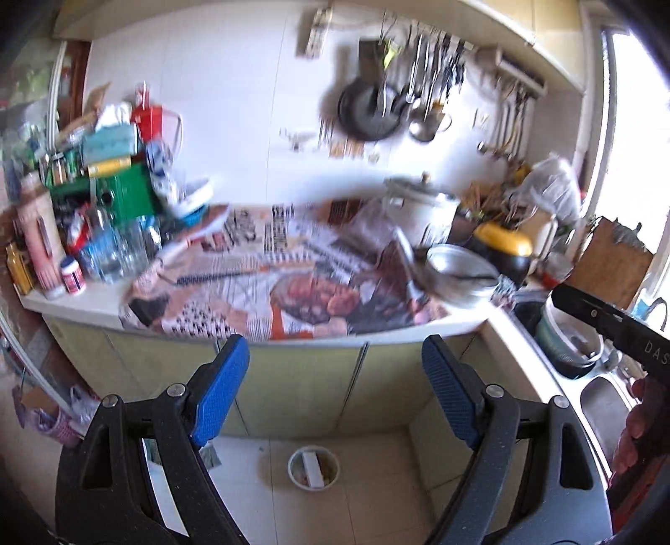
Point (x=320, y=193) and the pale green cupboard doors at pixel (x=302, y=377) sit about 640 millimetres from each other.
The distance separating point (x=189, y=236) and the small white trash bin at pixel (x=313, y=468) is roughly 868 millimetres.
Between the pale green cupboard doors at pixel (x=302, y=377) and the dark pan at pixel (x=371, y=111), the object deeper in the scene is the dark pan.
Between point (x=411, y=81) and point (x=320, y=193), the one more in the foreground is point (x=411, y=81).
